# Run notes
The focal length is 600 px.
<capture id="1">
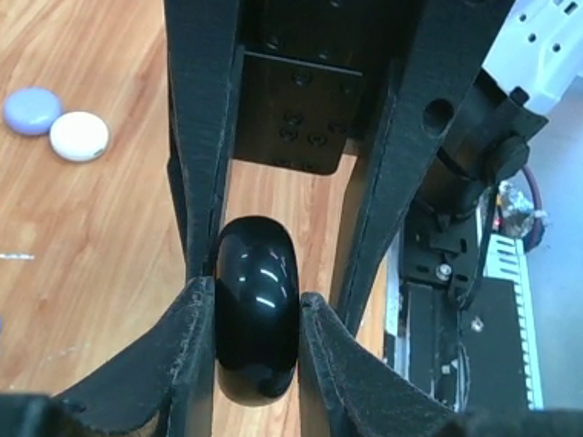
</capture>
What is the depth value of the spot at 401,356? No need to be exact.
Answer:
47 cm.
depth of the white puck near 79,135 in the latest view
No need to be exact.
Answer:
51 cm.
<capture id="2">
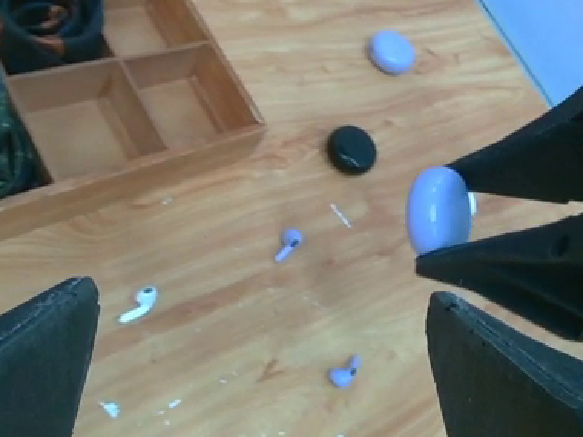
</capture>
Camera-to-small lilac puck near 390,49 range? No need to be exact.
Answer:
64 cm.
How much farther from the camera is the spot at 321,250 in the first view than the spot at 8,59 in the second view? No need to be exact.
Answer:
12 cm.
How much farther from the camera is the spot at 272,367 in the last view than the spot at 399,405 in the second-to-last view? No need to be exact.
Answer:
36 cm.
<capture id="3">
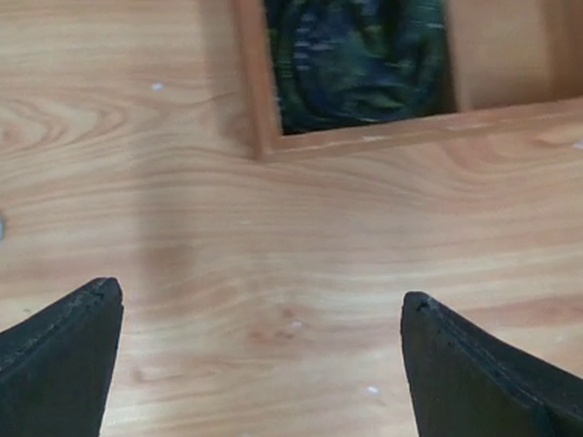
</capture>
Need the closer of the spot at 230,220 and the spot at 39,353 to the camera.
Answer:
The spot at 39,353.
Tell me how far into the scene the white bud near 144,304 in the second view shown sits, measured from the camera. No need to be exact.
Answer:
41 cm.
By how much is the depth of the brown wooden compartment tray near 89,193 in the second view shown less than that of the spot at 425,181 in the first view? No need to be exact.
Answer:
13 cm.
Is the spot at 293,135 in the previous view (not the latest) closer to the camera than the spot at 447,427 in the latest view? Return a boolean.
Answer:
False
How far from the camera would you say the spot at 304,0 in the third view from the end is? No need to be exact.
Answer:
16 cm.
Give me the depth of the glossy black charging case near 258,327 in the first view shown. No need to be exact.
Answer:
13 cm.
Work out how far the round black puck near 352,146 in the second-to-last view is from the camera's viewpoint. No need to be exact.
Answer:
55 cm.
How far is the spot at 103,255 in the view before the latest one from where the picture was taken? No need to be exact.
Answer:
42 cm.
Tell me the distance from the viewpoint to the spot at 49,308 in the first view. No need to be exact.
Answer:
43 cm.
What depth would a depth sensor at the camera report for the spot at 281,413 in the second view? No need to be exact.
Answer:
42 cm.
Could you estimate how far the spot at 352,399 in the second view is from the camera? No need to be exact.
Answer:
45 cm.
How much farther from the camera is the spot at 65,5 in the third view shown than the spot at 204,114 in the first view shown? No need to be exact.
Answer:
12 cm.
